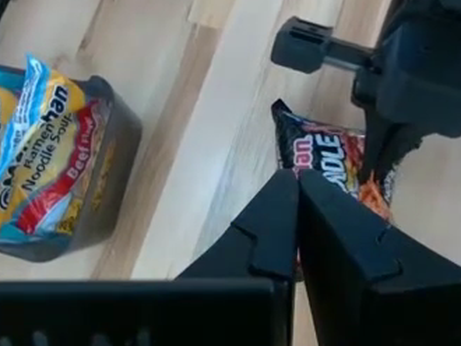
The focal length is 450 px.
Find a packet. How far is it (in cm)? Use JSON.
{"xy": [28, 207], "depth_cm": 32.3}
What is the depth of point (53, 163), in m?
0.327
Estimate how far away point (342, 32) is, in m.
0.412
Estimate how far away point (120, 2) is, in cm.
44.8
